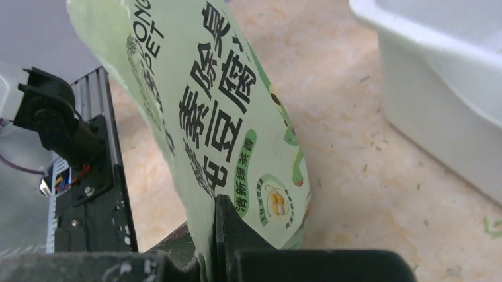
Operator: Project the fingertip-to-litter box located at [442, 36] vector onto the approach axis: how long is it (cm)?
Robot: 9.4
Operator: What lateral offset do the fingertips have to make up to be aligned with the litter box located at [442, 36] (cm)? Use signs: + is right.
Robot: +14.1
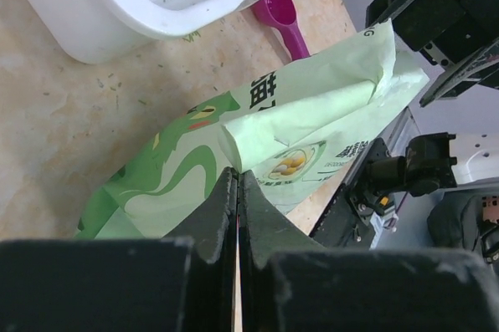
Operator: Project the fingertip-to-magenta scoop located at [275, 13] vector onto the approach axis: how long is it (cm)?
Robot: 40.1
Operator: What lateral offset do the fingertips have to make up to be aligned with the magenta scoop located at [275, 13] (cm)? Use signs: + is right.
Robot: +5.5
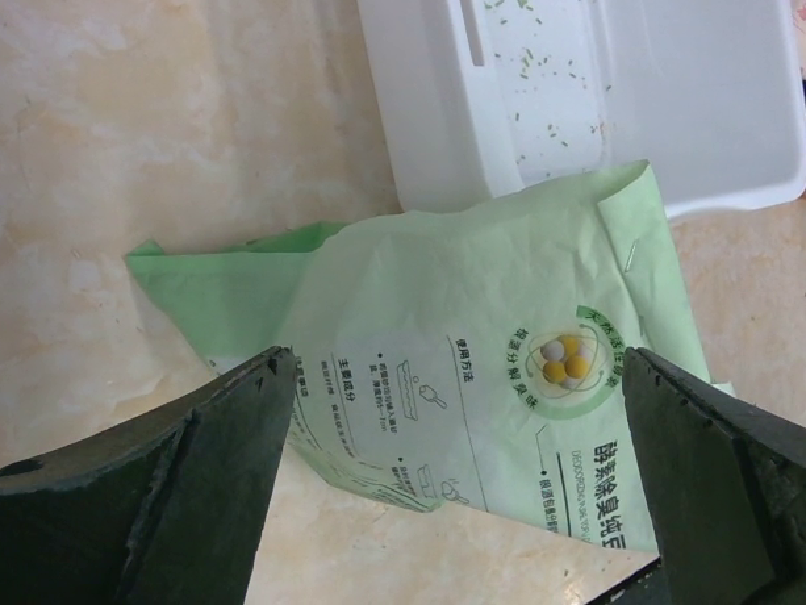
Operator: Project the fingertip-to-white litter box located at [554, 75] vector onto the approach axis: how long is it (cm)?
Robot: 36.9
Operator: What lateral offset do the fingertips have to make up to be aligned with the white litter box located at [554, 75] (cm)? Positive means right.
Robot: +8.1
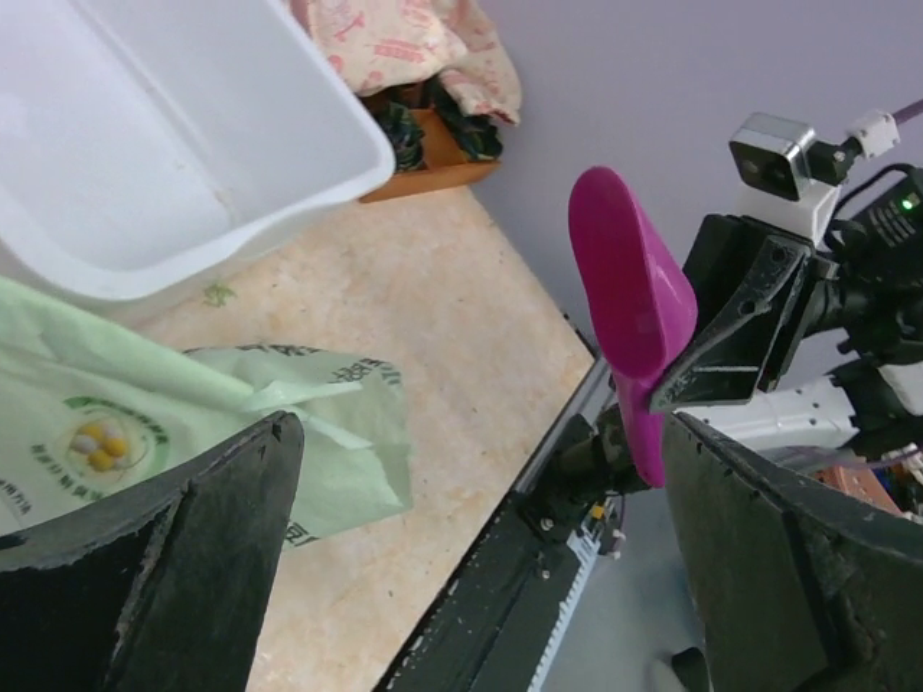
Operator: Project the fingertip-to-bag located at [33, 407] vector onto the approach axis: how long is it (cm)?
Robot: 4.3
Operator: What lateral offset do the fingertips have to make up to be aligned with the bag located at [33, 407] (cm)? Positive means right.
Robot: -15.9
